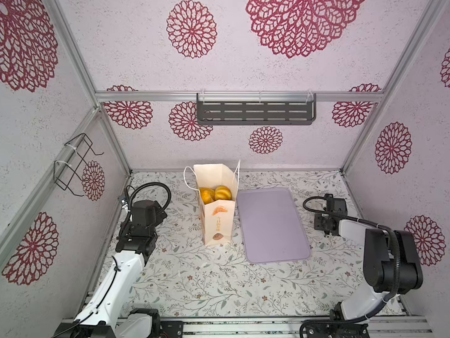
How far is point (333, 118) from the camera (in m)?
1.055
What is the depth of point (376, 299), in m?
0.538
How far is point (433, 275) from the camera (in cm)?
75.7
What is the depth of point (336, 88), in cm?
94.5
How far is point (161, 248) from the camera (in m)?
0.953
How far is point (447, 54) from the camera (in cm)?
70.2
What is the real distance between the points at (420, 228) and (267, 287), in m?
0.579
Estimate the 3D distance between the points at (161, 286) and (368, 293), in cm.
66.9
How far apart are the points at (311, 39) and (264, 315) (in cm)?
97.8
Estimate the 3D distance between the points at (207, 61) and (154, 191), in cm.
63.6
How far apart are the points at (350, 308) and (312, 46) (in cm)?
86.3
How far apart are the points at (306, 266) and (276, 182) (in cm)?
45.1
